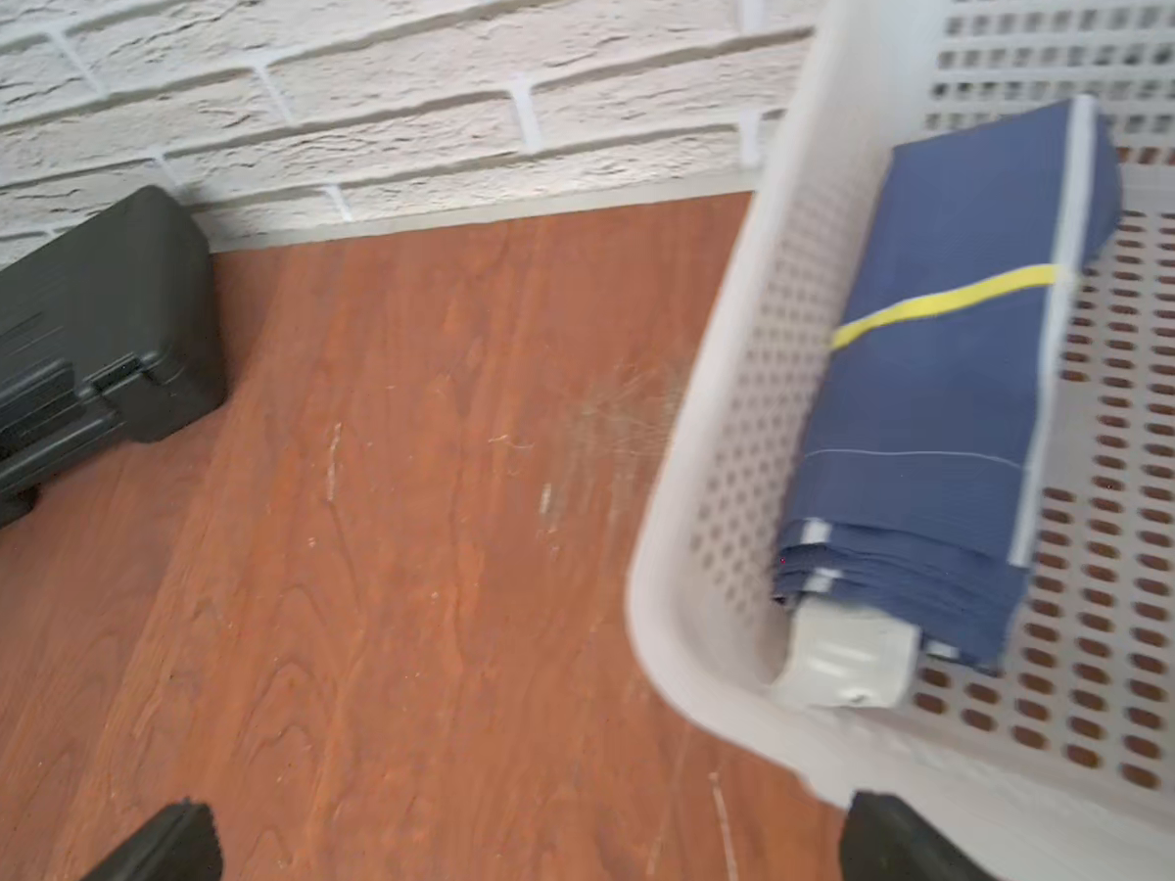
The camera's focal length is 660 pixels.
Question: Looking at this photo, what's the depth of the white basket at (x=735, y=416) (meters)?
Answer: about 0.239 m

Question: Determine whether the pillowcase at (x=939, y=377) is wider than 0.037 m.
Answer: yep

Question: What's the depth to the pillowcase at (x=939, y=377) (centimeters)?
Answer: about 25.5 cm

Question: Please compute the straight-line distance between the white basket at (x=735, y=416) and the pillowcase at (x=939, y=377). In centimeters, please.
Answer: about 8.7 cm

